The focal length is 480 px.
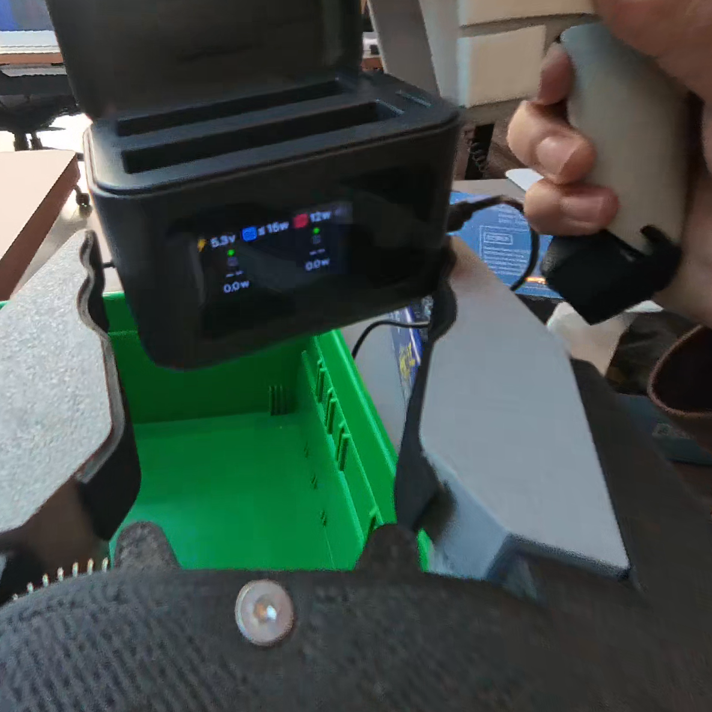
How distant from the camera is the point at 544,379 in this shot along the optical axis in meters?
0.091

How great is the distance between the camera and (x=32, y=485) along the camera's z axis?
63 mm

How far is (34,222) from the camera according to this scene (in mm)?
396

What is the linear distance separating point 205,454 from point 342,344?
128mm

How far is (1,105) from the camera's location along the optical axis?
5.317 ft

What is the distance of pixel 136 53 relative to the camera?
0.098 metres

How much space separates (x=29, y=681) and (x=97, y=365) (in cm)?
4.6

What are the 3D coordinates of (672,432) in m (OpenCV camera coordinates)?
(0.185, 0.039, 0.346)

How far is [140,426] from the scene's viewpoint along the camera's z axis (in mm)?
321

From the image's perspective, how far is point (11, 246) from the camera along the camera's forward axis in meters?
0.349

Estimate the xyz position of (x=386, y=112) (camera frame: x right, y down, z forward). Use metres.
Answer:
(0.006, -0.054, 0.101)

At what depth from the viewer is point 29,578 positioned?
61mm

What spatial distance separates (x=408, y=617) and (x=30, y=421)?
0.058 meters

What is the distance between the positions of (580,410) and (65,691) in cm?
7.7

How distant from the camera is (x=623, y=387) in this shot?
0.332 m

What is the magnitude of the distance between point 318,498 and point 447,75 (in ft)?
0.805

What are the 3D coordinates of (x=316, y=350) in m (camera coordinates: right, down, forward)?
(-0.026, -0.006, 0.292)
